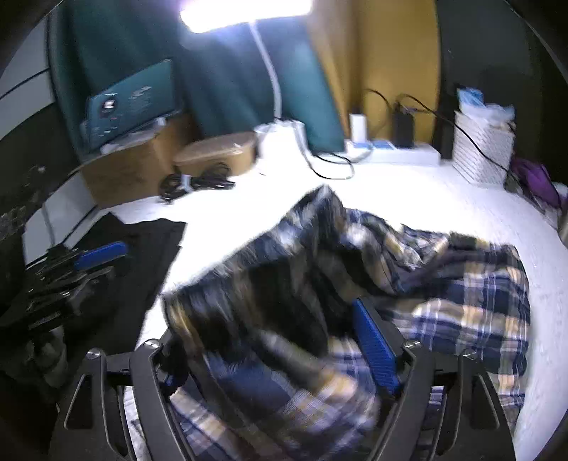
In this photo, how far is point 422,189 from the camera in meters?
0.277

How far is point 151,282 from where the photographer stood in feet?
0.716

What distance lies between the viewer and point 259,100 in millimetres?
360

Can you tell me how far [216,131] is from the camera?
44.0 centimetres

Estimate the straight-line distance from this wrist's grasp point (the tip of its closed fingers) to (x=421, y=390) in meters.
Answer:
0.094

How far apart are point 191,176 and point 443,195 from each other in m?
0.433

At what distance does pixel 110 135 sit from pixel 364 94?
51.7cm

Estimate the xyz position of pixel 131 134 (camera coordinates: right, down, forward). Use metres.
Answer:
(-0.294, -0.212, 0.313)

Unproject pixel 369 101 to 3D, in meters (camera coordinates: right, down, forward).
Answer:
(0.164, -0.268, 0.329)

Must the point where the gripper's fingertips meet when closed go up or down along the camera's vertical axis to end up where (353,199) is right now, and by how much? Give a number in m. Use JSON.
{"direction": "up", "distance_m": 0.096}

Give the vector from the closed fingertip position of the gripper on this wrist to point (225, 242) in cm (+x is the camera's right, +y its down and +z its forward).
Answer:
(-7.1, -3.7, 13.2)

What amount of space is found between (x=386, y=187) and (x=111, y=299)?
0.409m

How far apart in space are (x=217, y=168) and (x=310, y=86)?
0.715 feet

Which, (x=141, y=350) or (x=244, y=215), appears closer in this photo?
(x=141, y=350)

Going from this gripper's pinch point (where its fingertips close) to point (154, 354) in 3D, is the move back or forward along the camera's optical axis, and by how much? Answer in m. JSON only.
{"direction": "back", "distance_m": 0.065}

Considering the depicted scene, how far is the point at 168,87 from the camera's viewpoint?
12.52 inches

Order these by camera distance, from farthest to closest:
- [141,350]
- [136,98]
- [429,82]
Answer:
[136,98]
[429,82]
[141,350]

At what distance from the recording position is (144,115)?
1.047 ft

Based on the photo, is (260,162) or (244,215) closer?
(244,215)

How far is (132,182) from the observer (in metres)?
0.376

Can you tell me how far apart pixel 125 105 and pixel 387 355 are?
55.4 cm

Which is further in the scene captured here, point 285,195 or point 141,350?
point 285,195

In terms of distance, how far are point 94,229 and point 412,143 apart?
1.998 ft

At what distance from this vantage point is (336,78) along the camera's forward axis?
0.281m

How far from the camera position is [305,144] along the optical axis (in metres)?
0.394

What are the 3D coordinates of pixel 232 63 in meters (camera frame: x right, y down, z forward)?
(-0.093, -0.335, 0.297)

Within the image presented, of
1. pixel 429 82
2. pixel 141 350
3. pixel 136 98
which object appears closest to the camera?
pixel 141 350
